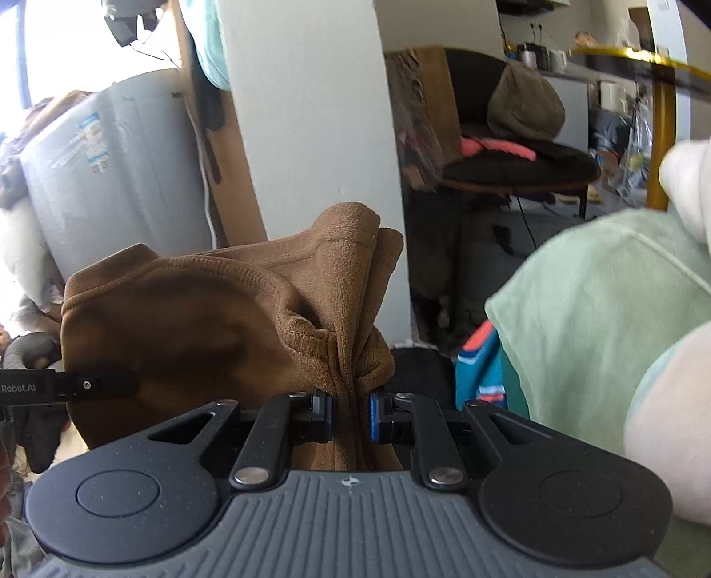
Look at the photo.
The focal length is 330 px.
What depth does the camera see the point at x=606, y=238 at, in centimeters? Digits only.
21.2

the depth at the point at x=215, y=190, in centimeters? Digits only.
80.6

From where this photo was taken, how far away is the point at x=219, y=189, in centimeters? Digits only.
80.8

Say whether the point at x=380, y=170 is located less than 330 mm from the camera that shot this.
no

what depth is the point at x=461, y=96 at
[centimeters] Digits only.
80.6

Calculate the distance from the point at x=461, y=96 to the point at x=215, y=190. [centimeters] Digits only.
75.4

